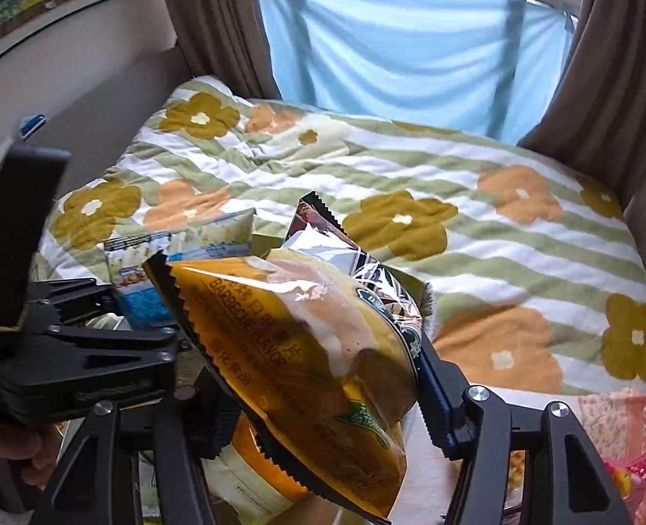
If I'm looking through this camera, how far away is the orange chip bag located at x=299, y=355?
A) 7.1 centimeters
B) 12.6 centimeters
A) 7.1 centimeters
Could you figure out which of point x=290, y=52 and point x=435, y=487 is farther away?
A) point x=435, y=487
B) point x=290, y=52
B) point x=290, y=52
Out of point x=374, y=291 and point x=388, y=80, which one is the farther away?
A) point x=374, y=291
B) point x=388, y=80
B) point x=388, y=80
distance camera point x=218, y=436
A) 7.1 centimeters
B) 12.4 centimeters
A) 7.1 centimeters
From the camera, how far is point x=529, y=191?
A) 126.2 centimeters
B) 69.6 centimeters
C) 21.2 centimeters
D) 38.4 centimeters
B) 69.6 centimeters
